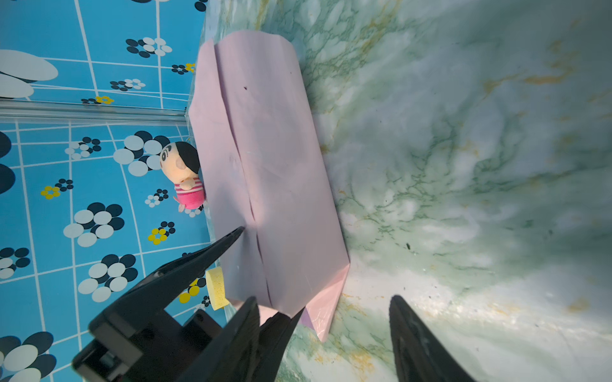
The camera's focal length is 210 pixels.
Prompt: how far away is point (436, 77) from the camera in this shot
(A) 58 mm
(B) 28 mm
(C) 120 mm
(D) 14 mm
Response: (C)

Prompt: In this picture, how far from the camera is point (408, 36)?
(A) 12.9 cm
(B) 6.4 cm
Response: (A)

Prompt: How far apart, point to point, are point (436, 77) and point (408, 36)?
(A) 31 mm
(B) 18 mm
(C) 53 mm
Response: (A)

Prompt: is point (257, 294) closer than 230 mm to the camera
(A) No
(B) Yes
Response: (B)

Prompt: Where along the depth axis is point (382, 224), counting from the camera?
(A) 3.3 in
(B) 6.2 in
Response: (B)

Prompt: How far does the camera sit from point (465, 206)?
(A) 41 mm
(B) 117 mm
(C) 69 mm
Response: (B)

